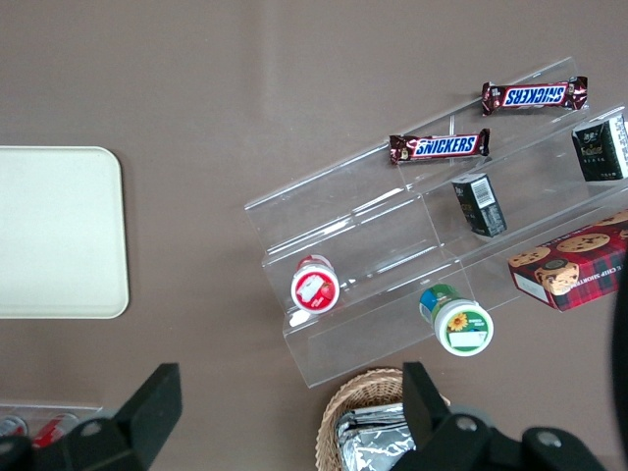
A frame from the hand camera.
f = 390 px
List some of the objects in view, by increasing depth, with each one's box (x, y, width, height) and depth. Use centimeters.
1. white round container: [420, 285, 74, 71]; 34.8 cm
2. white round container: [290, 255, 50, 59]; 40.0 cm
3. small black box: [452, 174, 55, 63]; 44.2 cm
4. chocolate candy bar: [390, 129, 100, 36]; 51.9 cm
5. silver foil package: [336, 403, 78, 68]; 52.3 cm
6. clear plastic tiered shelf: [245, 97, 380, 290]; 57.5 cm
7. wicker basket: [316, 369, 86, 102]; 59.2 cm

